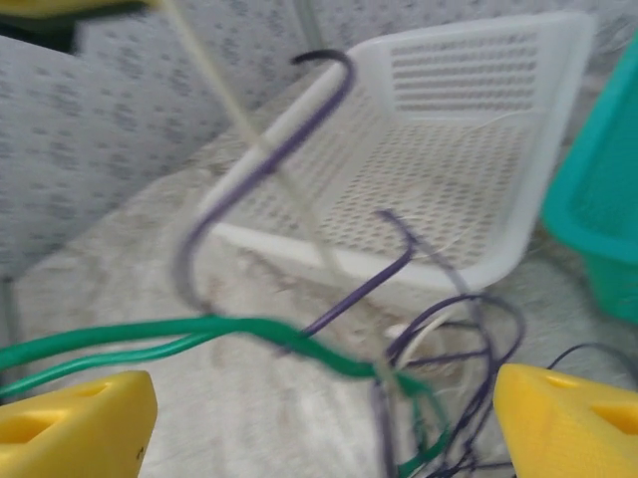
- How distant is the white basket at (x=444, y=136) from the gripper fingertips in mm?
- Distance is 431 millimetres.
- Please find the distance between the teal basket at (x=590, y=209) and the gripper's fingertips. Answer in mm.
- Around 237 millimetres, I'd say.
